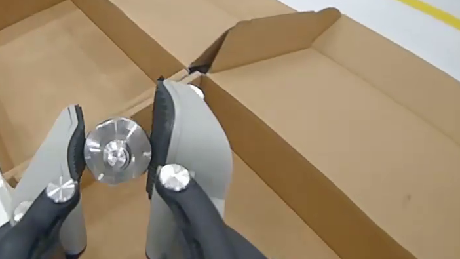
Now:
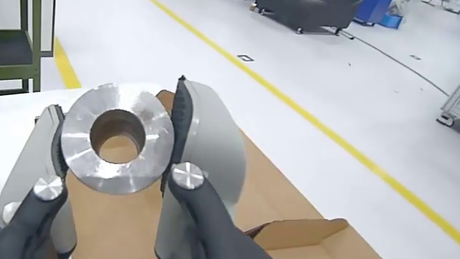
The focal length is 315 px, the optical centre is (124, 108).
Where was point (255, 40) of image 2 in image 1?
out of view
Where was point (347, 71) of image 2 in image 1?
out of view
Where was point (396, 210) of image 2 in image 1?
[397, 19]
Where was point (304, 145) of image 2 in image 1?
out of view
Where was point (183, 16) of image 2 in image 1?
out of view
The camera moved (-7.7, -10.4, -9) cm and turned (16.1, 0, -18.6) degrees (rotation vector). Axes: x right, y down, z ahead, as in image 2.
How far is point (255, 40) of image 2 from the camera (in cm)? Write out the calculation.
In image 1: out of view, so can't triangulate
Depth ≈ 302.6 cm
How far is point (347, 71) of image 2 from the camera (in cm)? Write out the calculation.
In image 1: out of view, so can't triangulate
Depth ≈ 275.7 cm
